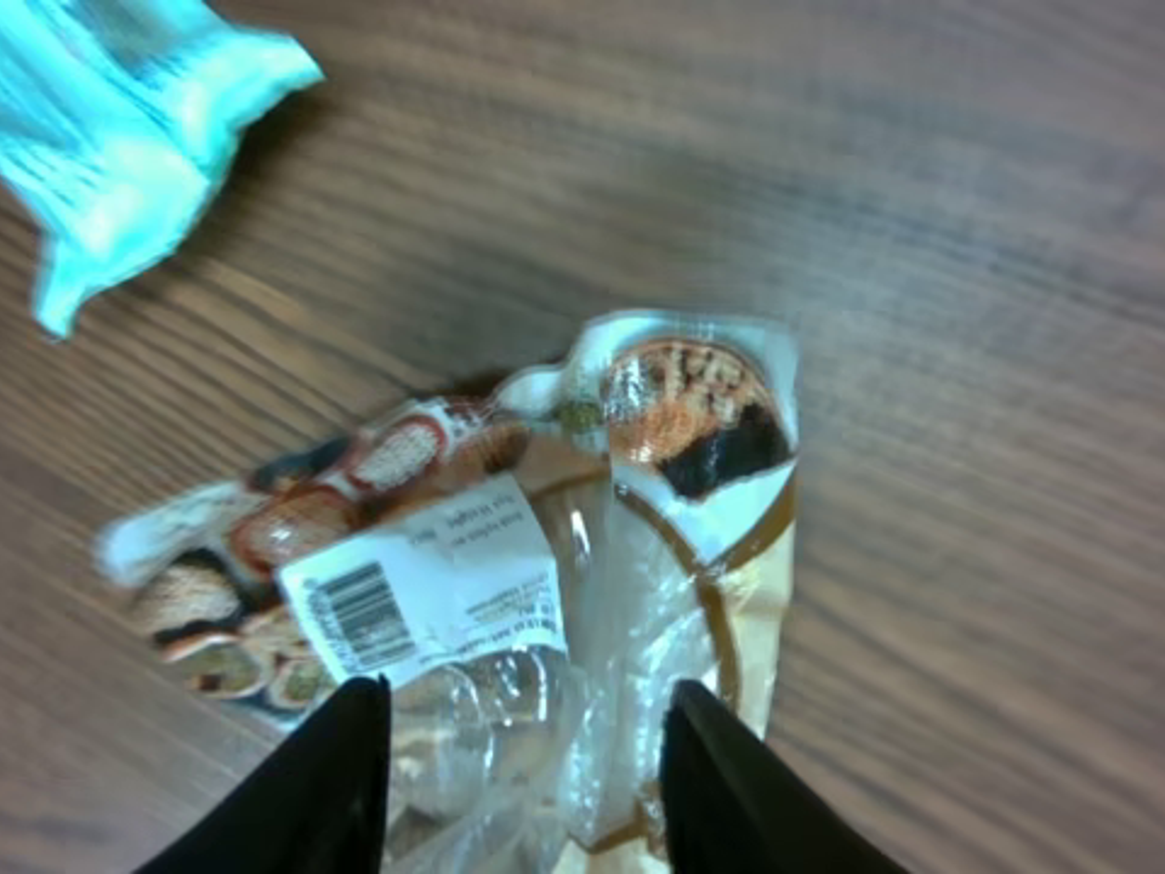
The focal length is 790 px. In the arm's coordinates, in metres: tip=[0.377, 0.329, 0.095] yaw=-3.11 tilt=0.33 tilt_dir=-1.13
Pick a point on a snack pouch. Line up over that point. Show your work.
Snack pouch: at (658, 438)
Going straight down, the gripper lands at: (569, 566)
Error right in the picture: about 0.018 m
Error up in the picture: about 0.024 m
Picture right, in the arm's axes = (cos(yaw), sin(yaw)) = (cos(-3.11), sin(-3.11)) = (-1.000, -0.032)
Picture up, in the arm's axes = (-sin(yaw), cos(yaw)) = (0.032, -1.000)
Move = error right * picture right + error up * picture up = 0.018 * (-1.000, -0.032) + 0.024 * (0.032, -1.000) = (-0.017, -0.025) m
Target = tip + move = (0.377, 0.329) + (-0.017, -0.025) = (0.360, 0.304) m
Distance to move = sqrt((-0.017)^2 + (-0.025)^2) = 0.030 m
Lined up before moving (within 0.02 m)? 0.030 >= 0.02, so no
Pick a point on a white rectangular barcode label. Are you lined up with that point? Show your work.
White rectangular barcode label: at (423, 603)
Going straight down, the gripper lands at: (569, 566)
Error right in the picture: about -0.027 m
Error up in the picture: about -0.005 m
Picture right, in the arm's axes = (cos(yaw), sin(yaw)) = (cos(-3.11), sin(-3.11)) = (-1.000, -0.032)
Picture up, in the arm's axes = (-sin(yaw), cos(yaw)) = (0.032, -1.000)
Move = error right * picture right + error up * picture up = -0.027 * (-1.000, -0.032) + (-0.005) * (0.032, -1.000) = (0.027, 0.006) m
Target = tip + move = (0.377, 0.329) + (0.027, 0.006) = (0.404, 0.335) m
Distance to move = sqrt(0.027^2 + 0.006^2) = 0.028 m
Lined up (within 0.02 m)? 0.028 >= 0.02, so no
